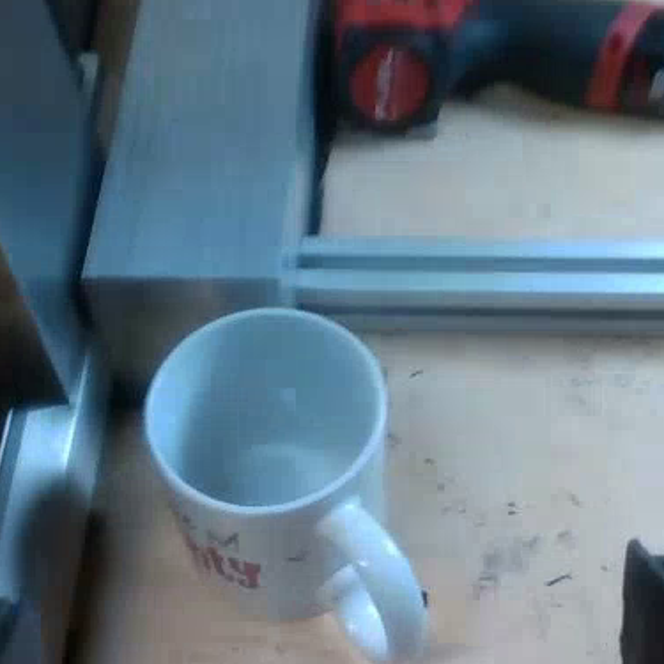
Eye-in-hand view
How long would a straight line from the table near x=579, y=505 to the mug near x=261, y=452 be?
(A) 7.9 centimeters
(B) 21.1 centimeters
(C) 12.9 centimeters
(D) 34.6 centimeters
C
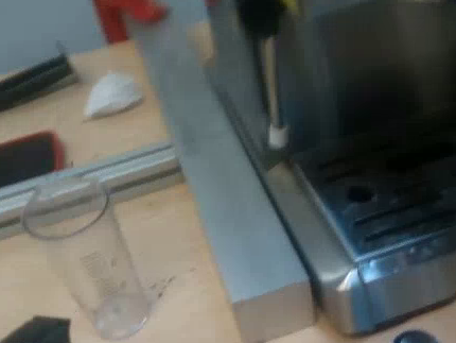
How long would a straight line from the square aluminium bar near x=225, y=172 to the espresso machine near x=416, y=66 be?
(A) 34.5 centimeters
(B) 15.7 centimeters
B
